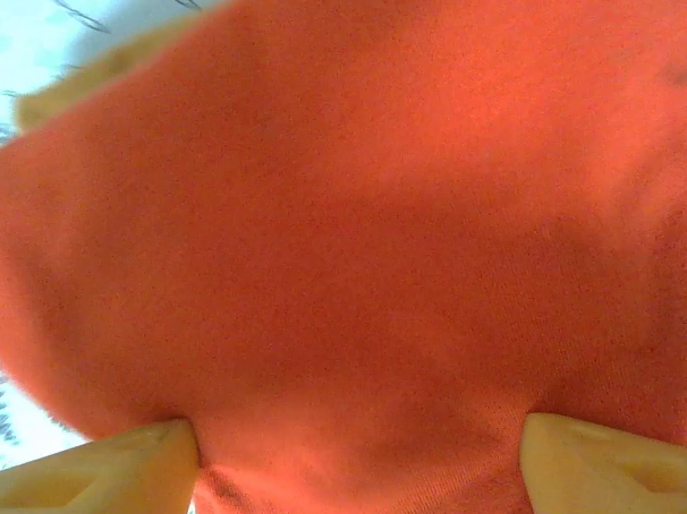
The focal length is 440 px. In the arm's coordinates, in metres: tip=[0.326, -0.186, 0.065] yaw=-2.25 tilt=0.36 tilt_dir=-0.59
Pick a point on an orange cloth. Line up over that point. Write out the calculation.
Orange cloth: at (359, 232)
Where the gripper would land: (360, 427)
Error right in the image ≈ 0.001 m
Error up in the image ≈ 0.043 m
Image right, in the arm's axes = (cos(yaw), sin(yaw)) = (cos(-2.25), sin(-2.25)) = (-0.628, -0.778)
Image up, in the arm's axes = (-sin(yaw), cos(yaw)) = (0.778, -0.628)
Move = error right × image right + error up × image up = 0.001 × (-0.628, -0.778) + 0.043 × (0.778, -0.628) = (0.033, -0.028) m
Target = tip + move = (0.326, -0.186) + (0.033, -0.028) = (0.359, -0.214) m
Length of the move = √(0.033² + (-0.028)²) = 0.043 m
Lined up before the move (within 0.02 m)? 0.043 ≥ 0.02, so no
